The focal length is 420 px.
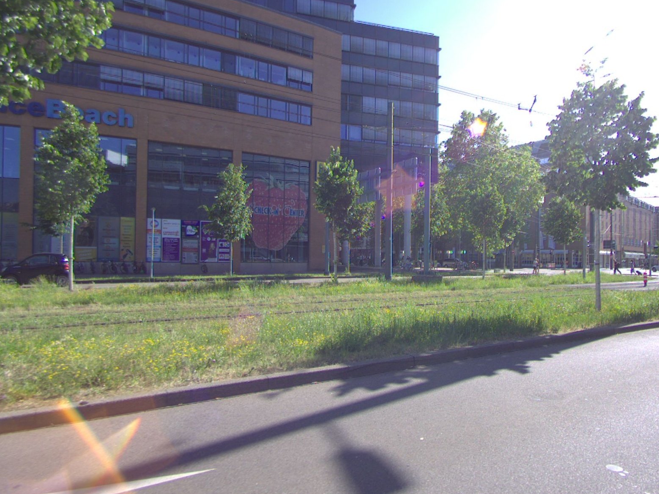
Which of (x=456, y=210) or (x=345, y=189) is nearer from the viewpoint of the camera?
(x=345, y=189)

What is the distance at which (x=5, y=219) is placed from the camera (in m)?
31.1

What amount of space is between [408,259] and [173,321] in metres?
35.1

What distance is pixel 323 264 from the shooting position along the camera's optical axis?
3410 centimetres

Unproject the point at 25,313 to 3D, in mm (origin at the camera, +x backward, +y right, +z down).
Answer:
(-9901, -7065, 1497)

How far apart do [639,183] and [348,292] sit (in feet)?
32.1

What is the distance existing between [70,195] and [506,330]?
14.7m

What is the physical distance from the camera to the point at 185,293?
14759mm

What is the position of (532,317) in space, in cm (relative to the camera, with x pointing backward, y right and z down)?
(-787, 390, 130)

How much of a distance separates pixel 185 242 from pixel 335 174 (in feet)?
66.7

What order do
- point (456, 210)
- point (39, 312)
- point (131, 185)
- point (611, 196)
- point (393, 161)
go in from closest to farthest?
point (611, 196) → point (39, 312) → point (393, 161) → point (131, 185) → point (456, 210)

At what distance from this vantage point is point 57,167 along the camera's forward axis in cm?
1473

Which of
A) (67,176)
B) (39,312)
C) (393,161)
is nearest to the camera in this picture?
(39,312)

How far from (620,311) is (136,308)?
11805 millimetres

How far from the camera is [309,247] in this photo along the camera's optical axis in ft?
133

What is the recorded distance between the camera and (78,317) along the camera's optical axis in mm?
9957

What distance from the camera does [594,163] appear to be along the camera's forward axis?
949cm

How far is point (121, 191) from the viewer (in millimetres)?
33717

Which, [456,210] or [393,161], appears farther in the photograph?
[456,210]

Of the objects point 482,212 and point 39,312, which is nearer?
point 39,312

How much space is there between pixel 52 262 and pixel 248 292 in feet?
34.1

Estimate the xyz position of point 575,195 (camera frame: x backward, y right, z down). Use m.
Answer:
(-10.63, 6.40, -1.29)

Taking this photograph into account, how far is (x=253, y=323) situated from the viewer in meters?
8.33
